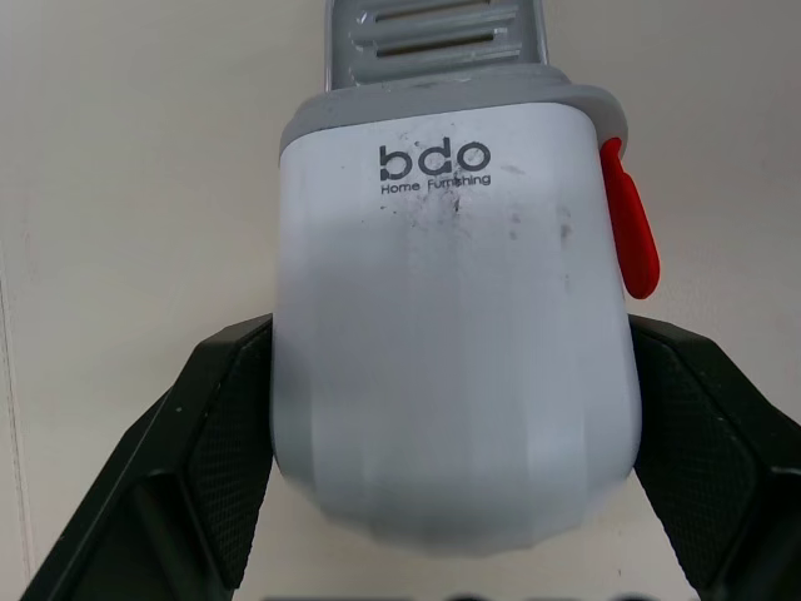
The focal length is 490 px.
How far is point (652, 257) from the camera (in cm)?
9.2
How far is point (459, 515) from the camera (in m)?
0.070
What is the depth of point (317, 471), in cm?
7.4
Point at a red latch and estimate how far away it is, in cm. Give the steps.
Position in the image: (628, 239)
Edge pixels: (607, 140), (648, 296)
Size in the image = sqrt((648 - 607)^2 + (296 - 140)^2) = 161 px
Real size: about 3.2 cm
Distance from the camera = focal length * real size / size in the image = 490 * 3.2 / 161 = 9.7 cm
